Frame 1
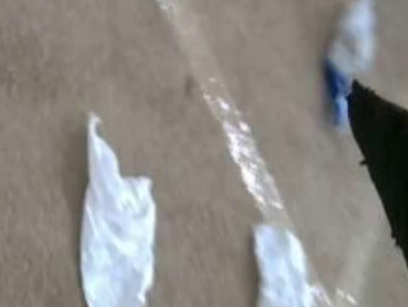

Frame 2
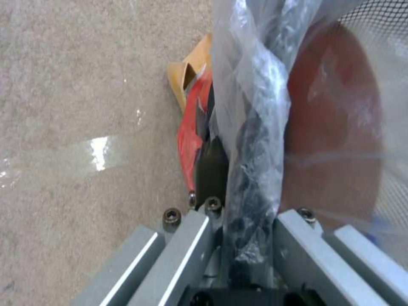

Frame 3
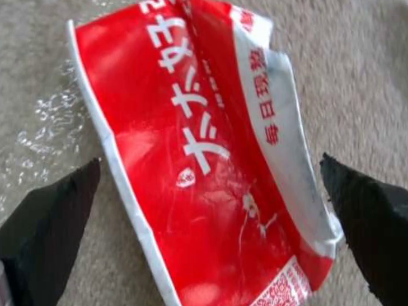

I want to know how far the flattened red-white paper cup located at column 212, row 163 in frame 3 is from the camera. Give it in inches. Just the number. 5.7
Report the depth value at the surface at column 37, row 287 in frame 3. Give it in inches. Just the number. 3.0
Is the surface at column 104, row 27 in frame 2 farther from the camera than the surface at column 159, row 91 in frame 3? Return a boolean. true
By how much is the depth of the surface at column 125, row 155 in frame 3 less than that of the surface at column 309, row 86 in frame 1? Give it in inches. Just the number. 21.5
